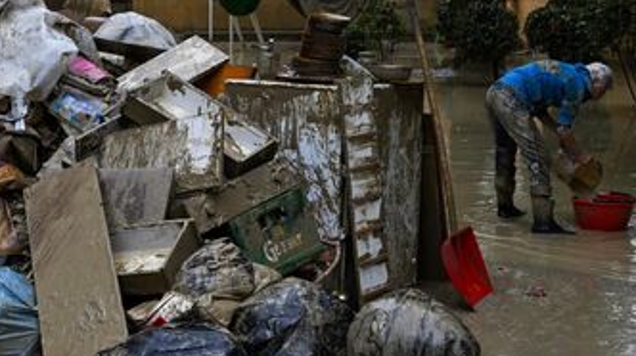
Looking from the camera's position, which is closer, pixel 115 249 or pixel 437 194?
pixel 115 249

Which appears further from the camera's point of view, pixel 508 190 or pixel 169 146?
pixel 508 190

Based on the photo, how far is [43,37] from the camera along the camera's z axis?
8.20 meters

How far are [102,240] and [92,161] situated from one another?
78 centimetres

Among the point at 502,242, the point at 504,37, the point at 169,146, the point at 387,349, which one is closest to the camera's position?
the point at 387,349

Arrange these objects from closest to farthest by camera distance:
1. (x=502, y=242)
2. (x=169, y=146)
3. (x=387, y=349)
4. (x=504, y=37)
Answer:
(x=387, y=349) < (x=169, y=146) < (x=502, y=242) < (x=504, y=37)

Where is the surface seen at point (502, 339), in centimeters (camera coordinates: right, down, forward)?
(94, 82, 729)

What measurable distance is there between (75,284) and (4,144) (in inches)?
59.9

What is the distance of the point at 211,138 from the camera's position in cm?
725

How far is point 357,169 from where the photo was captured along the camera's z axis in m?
7.65

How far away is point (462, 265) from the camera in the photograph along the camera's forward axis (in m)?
7.88

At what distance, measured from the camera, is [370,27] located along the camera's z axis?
22933 mm

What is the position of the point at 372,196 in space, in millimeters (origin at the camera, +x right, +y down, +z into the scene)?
(293, 98, 7714)

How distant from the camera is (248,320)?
6302mm

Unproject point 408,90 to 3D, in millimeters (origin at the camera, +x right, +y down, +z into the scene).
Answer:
(514, -492, 8100)

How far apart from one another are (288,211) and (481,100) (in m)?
11.8

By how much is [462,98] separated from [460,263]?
11.2m

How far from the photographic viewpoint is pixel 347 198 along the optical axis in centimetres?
763

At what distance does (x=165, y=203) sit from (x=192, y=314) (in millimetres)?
917

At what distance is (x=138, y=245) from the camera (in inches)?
264

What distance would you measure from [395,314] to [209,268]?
0.91 m

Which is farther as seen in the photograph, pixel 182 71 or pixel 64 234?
pixel 182 71

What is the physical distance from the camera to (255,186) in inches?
283
